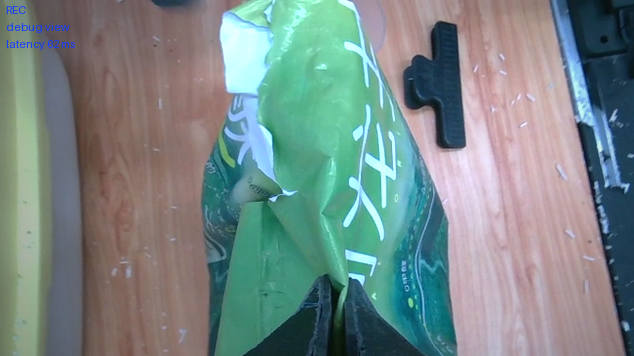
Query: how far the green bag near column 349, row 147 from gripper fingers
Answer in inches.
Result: 1.9
